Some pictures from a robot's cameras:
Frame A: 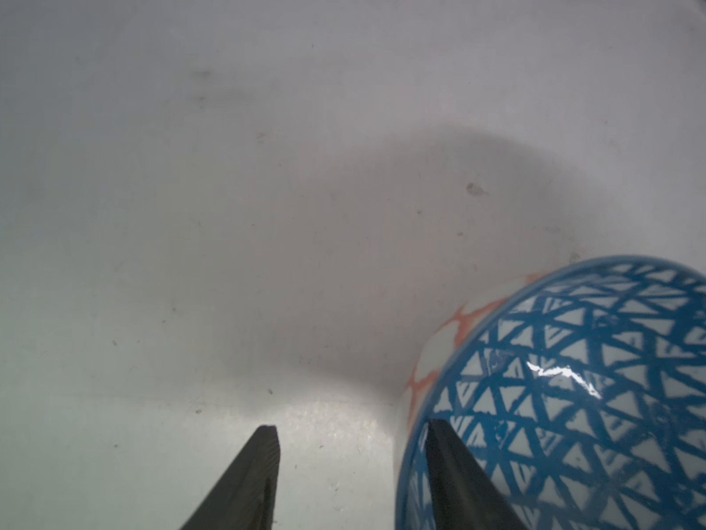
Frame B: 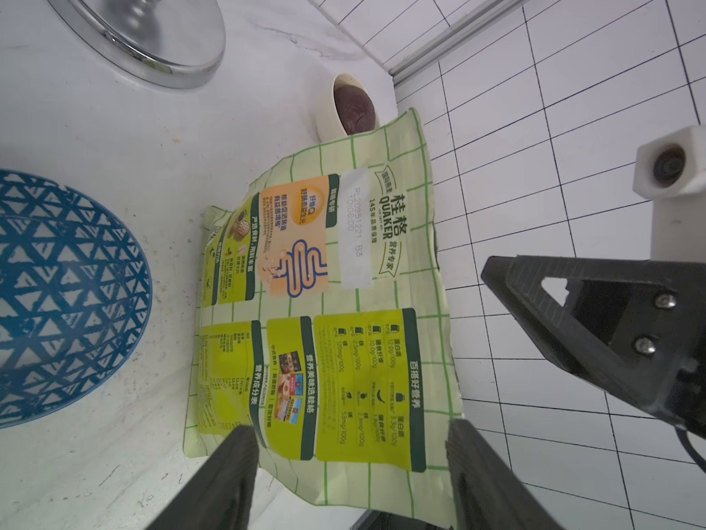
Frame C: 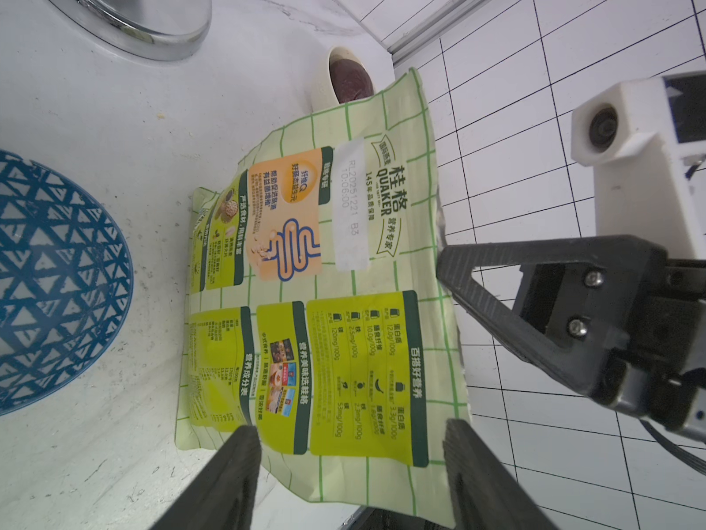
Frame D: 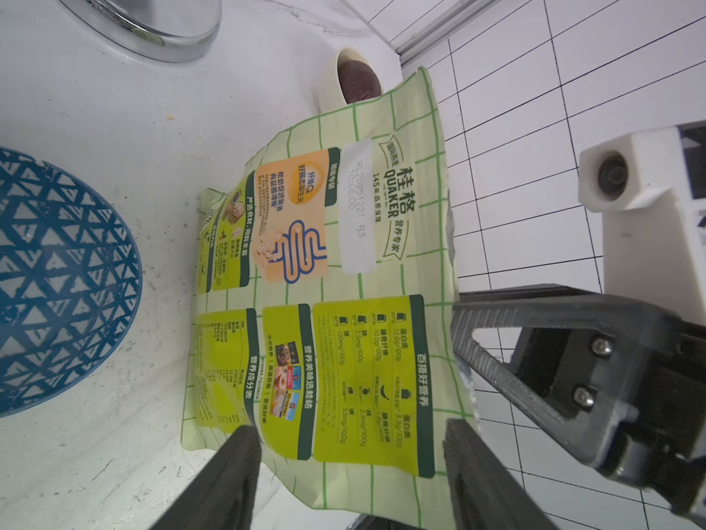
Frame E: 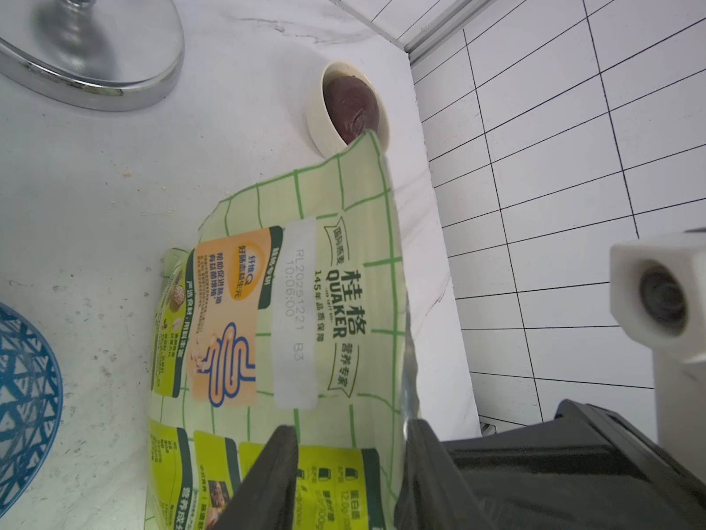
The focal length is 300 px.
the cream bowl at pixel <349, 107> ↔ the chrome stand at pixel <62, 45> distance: 23.1 cm
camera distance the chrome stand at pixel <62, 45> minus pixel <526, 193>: -31.0 cm
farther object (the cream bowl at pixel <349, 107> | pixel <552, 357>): Pixel <552, 357>
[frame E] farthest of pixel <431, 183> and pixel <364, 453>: Pixel <431, 183>
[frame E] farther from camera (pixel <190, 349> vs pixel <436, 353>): Pixel <436, 353>
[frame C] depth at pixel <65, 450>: 17.5 cm
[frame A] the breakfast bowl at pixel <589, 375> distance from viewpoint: 12.9 cm
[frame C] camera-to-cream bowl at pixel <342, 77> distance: 36.6 cm
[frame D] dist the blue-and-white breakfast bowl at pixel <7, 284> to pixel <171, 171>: 12.8 cm
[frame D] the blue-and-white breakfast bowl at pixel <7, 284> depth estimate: 15.8 cm
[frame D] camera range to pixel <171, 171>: 24.5 cm
